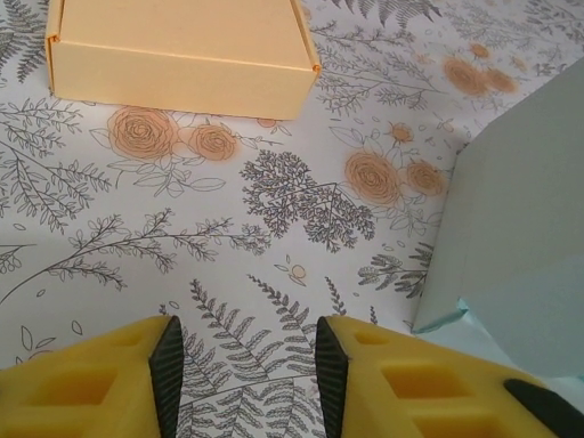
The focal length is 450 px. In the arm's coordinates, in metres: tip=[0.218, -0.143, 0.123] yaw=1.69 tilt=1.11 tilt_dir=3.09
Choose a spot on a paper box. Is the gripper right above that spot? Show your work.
Paper box: pixel (517, 259)
Going straight down, the gripper lands at: (162, 412)
Gap right in the image ≈ 0.125 m
Gap up in the image ≈ 0.049 m
Image right, in the arm's axes = (cos(yaw), sin(yaw)) = (cos(1.69), sin(1.69)) = (-0.119, 0.993)
Image up, in the arm's axes = (-sin(yaw), cos(yaw)) = (-0.993, -0.119)
Move = gap right × image right + gap up × image up = 0.125 × (-0.119, 0.993) + 0.049 × (-0.993, -0.119) = (-0.064, 0.118) m
New position = tip + move = (0.218, -0.143) + (-0.064, 0.118) = (0.154, -0.025) m
Distance to move = √((-0.064)² + 0.118²) = 0.134 m
Lined up (within 0.02 m)? 0.134 ≥ 0.02, so no
